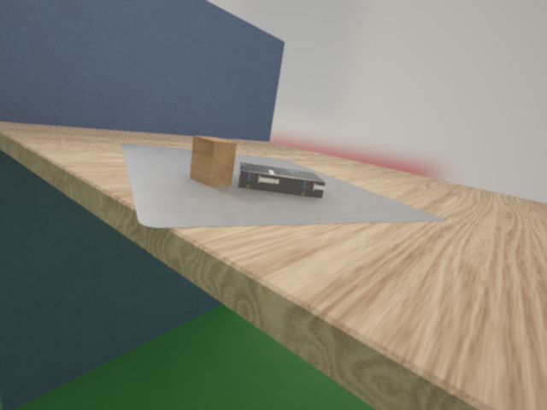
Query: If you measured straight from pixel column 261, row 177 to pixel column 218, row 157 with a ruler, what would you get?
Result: 0.05 m
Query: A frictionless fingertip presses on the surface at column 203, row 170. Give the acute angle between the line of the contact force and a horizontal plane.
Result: 0°
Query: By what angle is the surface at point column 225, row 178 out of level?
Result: 90°
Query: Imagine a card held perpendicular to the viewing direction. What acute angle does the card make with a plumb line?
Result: 15°
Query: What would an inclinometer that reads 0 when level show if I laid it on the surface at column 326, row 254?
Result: 0°
